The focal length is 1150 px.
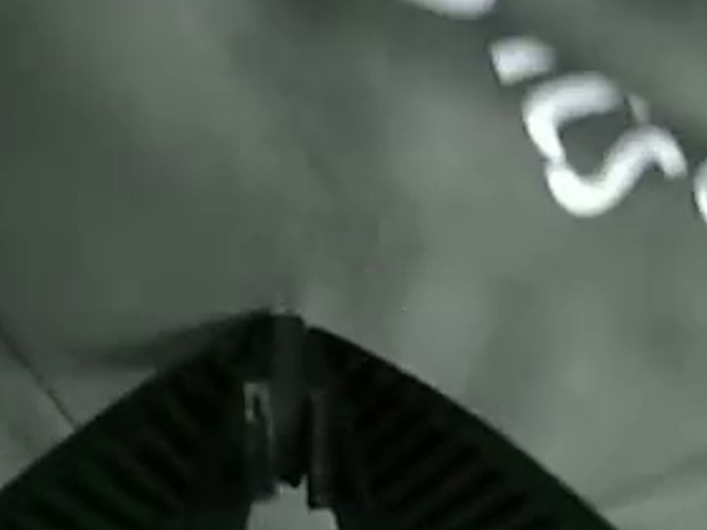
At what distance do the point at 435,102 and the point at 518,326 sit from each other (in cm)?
3.3

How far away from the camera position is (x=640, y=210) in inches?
5.09

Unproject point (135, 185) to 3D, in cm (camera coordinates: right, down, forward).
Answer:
(-2.2, -0.8, 11.6)

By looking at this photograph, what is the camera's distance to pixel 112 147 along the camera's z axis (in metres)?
0.11

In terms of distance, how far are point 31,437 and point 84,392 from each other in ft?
0.04

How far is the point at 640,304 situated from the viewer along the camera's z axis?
13.8 cm

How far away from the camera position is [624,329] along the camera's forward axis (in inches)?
5.50

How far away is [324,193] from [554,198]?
0.03m

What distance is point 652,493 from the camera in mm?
156

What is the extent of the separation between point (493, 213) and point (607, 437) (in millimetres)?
39

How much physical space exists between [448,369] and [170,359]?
34mm

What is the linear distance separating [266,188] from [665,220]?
0.04m

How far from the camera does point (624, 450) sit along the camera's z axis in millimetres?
151

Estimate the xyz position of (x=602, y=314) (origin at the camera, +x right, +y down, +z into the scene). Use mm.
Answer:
(30, 6, 138)

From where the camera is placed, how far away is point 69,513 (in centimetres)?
10.0

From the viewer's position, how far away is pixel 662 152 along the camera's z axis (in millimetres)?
124

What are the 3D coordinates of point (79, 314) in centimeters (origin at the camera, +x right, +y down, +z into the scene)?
(-3.0, 0.5, 12.4)

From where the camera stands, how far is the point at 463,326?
0.14 meters
